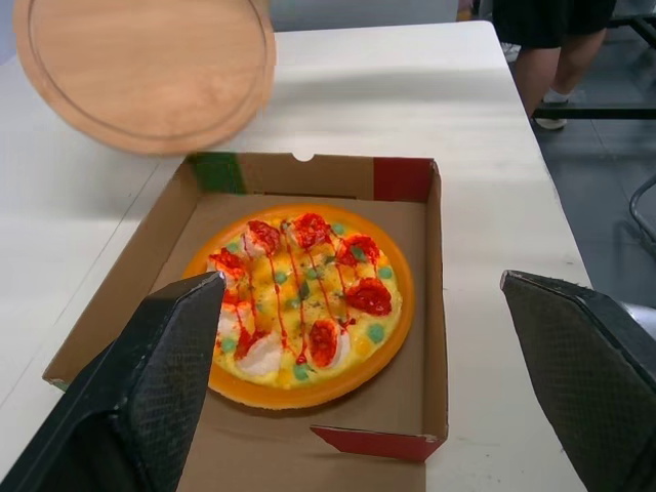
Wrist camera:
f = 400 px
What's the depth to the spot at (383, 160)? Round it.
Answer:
The depth is 13 inches.
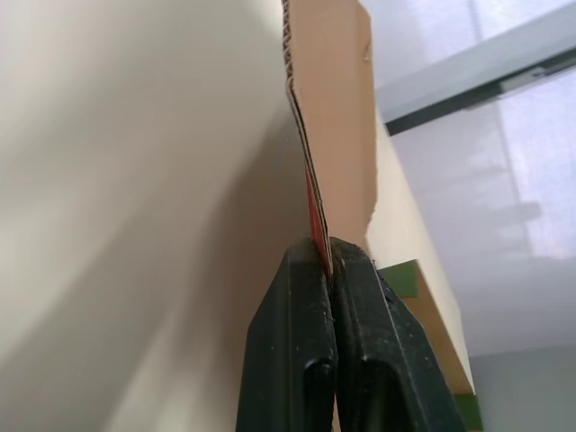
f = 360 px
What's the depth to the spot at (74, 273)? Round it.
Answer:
The depth is 4 inches.
